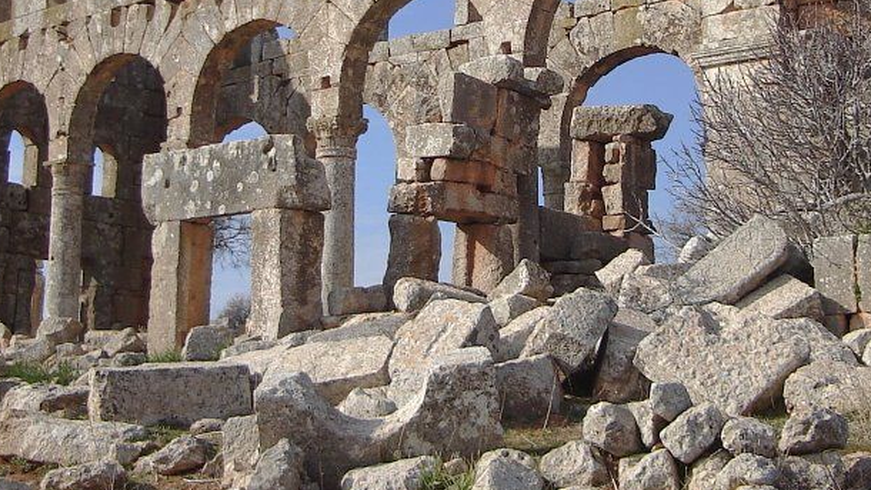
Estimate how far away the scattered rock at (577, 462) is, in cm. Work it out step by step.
Edge pixels: (537, 466), (606, 466)
Physical span ~ 27.9 cm
Apparent span = 606 - 537 = 69 px
Focal length ~ 1500 px
Distance from the camera = focal length * physical span / apparent span = 1500 * 27.9 / 69 = 606.5 cm
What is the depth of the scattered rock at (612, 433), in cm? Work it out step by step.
Edge pixels: (581, 431), (640, 432)
Physical span ~ 24.4 cm
Apparent span = sqrt((640 - 581)**2 + (432 - 431)**2) = 59 px
Distance from the camera = focal length * physical span / apparent span = 1500 * 24.4 / 59 = 620.3 cm
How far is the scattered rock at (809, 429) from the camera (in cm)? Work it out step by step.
Edge pixels: (778, 439), (848, 430)
Physical span ~ 28.0 cm
Apparent span = sqrt((848 - 778)**2 + (439 - 430)**2) = 71 px
Distance from the camera = focal length * physical span / apparent span = 1500 * 28.0 / 71 = 591.5 cm
